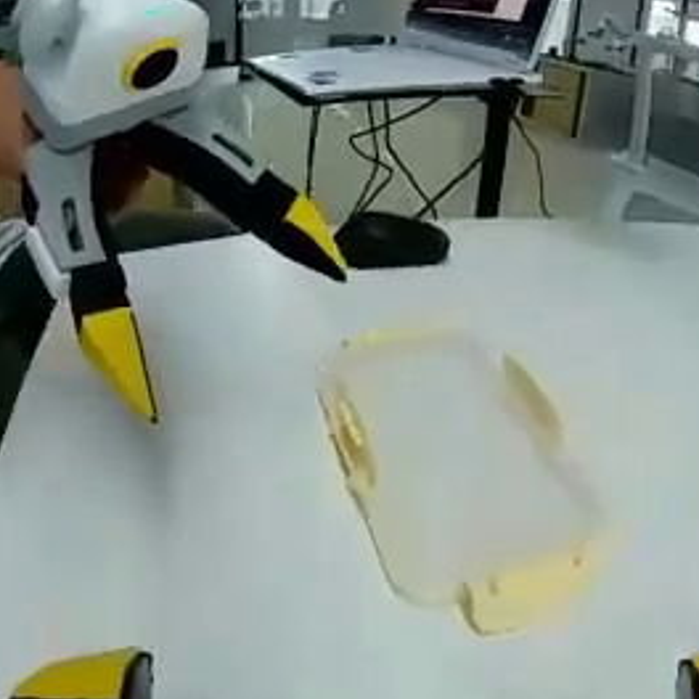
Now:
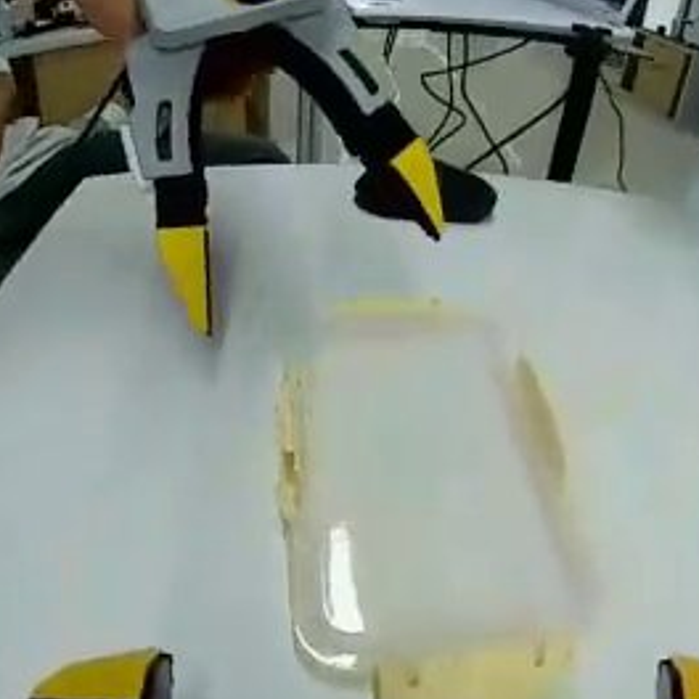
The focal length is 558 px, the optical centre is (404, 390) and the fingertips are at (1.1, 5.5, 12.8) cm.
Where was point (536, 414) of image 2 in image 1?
[527, 394]
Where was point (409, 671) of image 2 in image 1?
[490, 582]
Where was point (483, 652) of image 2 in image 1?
[533, 564]
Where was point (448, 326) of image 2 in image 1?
[438, 341]
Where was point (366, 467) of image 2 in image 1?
[409, 450]
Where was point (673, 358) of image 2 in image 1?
[623, 344]
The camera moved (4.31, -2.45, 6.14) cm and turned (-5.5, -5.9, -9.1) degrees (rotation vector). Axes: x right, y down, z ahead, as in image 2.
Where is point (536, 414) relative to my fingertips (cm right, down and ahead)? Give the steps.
Match in image 1: (527, 394)
Lens distortion: small
With the camera's turn undone = (527, 394) rotated by (5.5, 5.9, 9.1) degrees = (591, 365)
Parallax in x = 591 - 536 = 55 px
Pixels from centre = 591 - 404 = 187 px
Depth = (focal length * move right - pixels from centre * move ahead) / parallax = (558 * 4.31 - 187 * 6.14) / 55 = (2404.98 - 1148.18) / 55 = 1256.8 / 55 = 22.9 cm
Right of the camera = (x - centre x) * depth / focal length = (536 - 404) * 22.9 / 558 = 5.4 cm
Down from the camera = (y - centre y) * depth / focal length = (414 - 390) * 22.9 / 558 = 1.0 cm
Offset = (right, down, depth) - fingertips = (5.4, 1.0, 22.9) - (1.1, 5.5, 12.8) = (4.3, -4.5, 10.1) cm
Is that point where the fingertips would close? no
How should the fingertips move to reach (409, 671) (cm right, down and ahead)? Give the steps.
Match in image 1: (490, 582)
Lens distortion: too large to triangulate
Estimated depth ~ 15.6 cm
Right of the camera ~ 0.2 cm
Down from the camera ~ 8.6 cm
Offset = (right, down, depth) - fingertips = (0.2, 8.6, 15.6) - (1.1, 5.5, 12.8) = (-0.9, 3.1, 2.8) cm
Is that point where the fingertips would close? no
